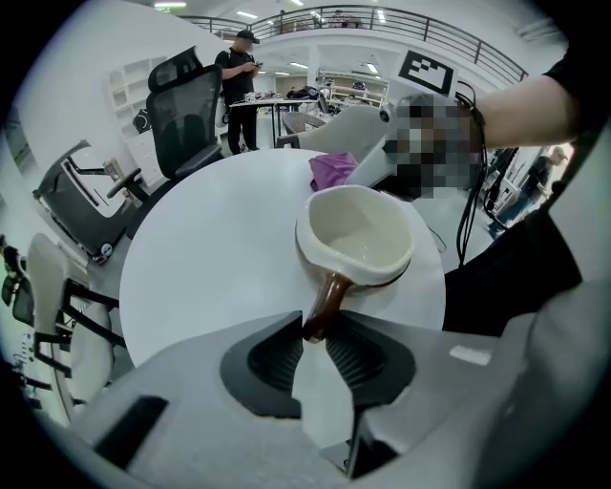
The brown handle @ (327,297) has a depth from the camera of 9cm.
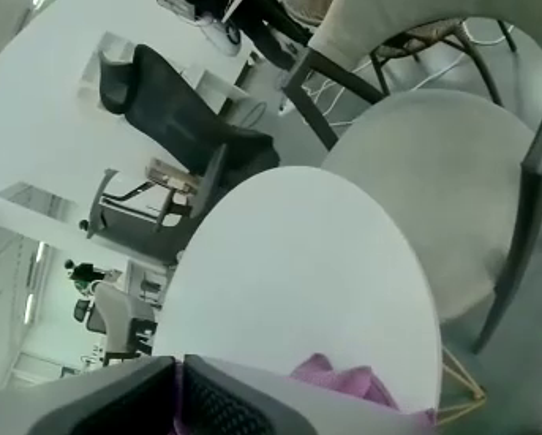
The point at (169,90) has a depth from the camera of 78cm.
